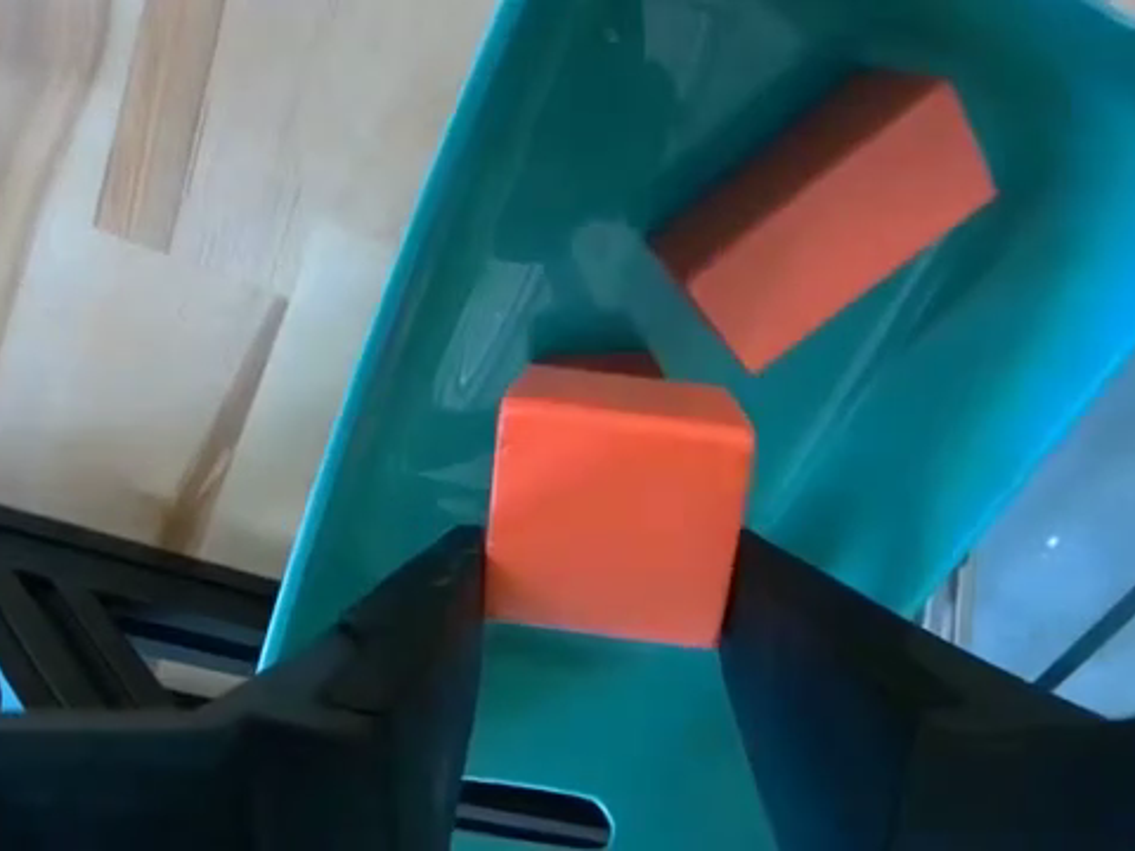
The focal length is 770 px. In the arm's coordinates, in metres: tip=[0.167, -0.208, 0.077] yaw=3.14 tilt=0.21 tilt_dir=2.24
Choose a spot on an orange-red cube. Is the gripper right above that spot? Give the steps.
Orange-red cube: pixel (620, 476)
Where the gripper would land: (608, 566)
Gap right in the picture ~ -0.001 m
Gap up in the picture ~ 0.021 m
Picture right, in the arm's axes = (cos(yaw), sin(yaw)) = (cos(3.14), sin(3.14)) = (-1.000, 0.002)
Picture up, in the arm's axes = (-sin(yaw), cos(yaw)) = (-0.002, -1.000)
Move = gap right * picture right + gap up * picture up = -0.001 * (-1.000, 0.002) + 0.021 * (-0.002, -1.000) = (0.001, -0.021) m
Goal = tip + move = (0.167, -0.208) + (0.001, -0.021) = (0.168, -0.229) m
Length of the move = sqrt(0.001**2 + (-0.021)**2) = 0.021 m
Lined up (within 0.02 m)? 0.021 >= 0.02, so no
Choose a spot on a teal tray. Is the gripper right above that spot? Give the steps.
Teal tray: pixel (440, 310)
Where the gripper would land: (608, 566)
Gap right in the picture ~ -0.021 m
Gap up in the picture ~ 0.006 m
Picture right, in the arm's axes = (cos(yaw), sin(yaw)) = (cos(3.14), sin(3.14)) = (-1.000, 0.002)
Picture up, in the arm's axes = (-sin(yaw), cos(yaw)) = (-0.002, -1.000)
Move = gap right * picture right + gap up * picture up = -0.021 * (-1.000, 0.002) + 0.006 * (-0.002, -1.000) = (0.021, -0.006) m
Goal = tip + move = (0.167, -0.208) + (0.021, -0.006) = (0.188, -0.214) m
Length of the move = sqrt(0.021**2 + (-0.006)**2) = 0.022 m
Lined up (within 0.02 m)? 0.022 >= 0.02, so no
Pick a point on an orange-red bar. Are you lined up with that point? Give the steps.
Orange-red bar: pixel (828, 209)
Where the gripper would land: (608, 566)
Gap right in the picture ~ 0.056 m
Gap up in the picture ~ 0.034 m
Picture right, in the arm's axes = (cos(yaw), sin(yaw)) = (cos(3.14), sin(3.14)) = (-1.000, 0.002)
Picture up, in the arm's axes = (-sin(yaw), cos(yaw)) = (-0.002, -1.000)
Move = gap right * picture right + gap up * picture up = 0.056 * (-1.000, 0.002) + 0.034 * (-0.002, -1.000) = (-0.056, -0.034) m
Goal = tip + move = (0.167, -0.208) + (-0.056, -0.034) = (0.111, -0.242) m
Length of the move = sqrt((-0.056)**2 + (-0.034)**2) = 0.066 m
Lined up (within 0.02 m)? 0.066 >= 0.02, so no
